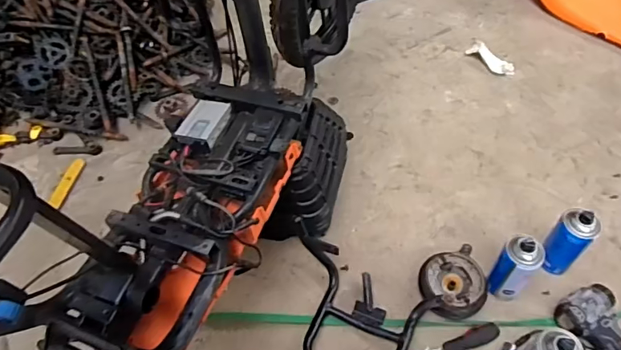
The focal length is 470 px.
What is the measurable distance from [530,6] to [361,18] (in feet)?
1.702

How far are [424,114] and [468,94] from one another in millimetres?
135

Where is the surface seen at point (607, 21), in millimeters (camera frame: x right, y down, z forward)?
(820, -424, 1273)

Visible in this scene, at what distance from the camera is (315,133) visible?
3.030 ft

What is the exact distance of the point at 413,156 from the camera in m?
1.127

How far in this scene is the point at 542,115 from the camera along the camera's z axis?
1183mm

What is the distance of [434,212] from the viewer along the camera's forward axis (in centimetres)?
103.4

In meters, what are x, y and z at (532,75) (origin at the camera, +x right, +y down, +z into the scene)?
(0.600, -0.269, 1.259)

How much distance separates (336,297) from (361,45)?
74.7 centimetres

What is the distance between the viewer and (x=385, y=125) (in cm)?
118.4

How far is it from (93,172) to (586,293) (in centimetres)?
108.2

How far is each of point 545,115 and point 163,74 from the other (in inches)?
39.21

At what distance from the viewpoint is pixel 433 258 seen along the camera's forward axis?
937mm

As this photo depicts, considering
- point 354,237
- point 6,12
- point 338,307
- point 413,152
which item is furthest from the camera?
point 6,12

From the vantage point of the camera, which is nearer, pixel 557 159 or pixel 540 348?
pixel 540 348

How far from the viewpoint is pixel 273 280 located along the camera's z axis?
99.6 cm

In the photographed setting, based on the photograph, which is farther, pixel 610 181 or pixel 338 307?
pixel 610 181

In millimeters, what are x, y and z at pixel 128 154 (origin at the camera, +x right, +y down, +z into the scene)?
(-457, -53, 1198)

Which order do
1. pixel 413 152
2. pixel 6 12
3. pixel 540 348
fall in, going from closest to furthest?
1. pixel 540 348
2. pixel 413 152
3. pixel 6 12

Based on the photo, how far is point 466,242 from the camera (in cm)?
100.7

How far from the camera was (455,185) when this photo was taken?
1081mm

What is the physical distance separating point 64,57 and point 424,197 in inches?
39.44
